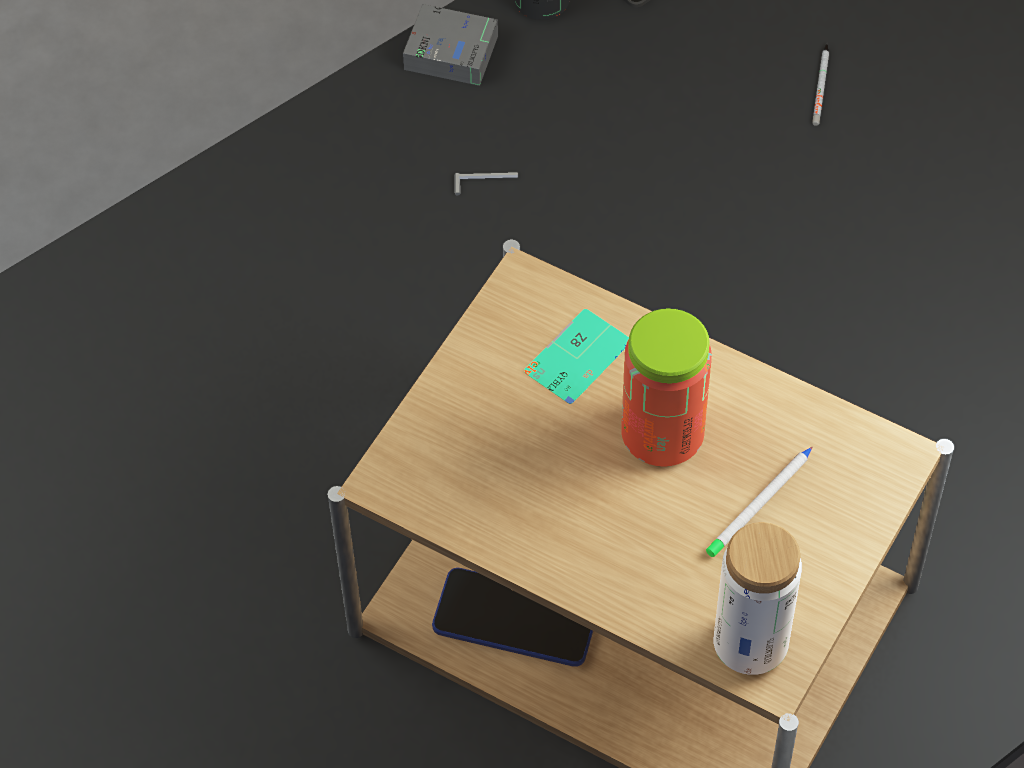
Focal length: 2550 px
Tell me which of point <473, 290> and the jar near <757, 598> is more distant from the lens.
Comparing the jar near <757, 598> and point <473, 290>, the more distant object is point <473, 290>.

Which is more close to camera, the box near <450, 44> or the pen near <758, 502>?
Comparing how far the box near <450, 44> and the pen near <758, 502> are from the camera, the nearer is the pen.

Now find how far the pen near <758, 502> is from the hex key near <480, 176>.
A straight line from the hex key near <480, 176> to the pen near <758, 502> would be 0.64m long.

Work out whether point <474, 355> or the hex key near <480, 176> is the more distant one.
Of point <474, 355> and the hex key near <480, 176>, the one with the larger depth is the hex key near <480, 176>.

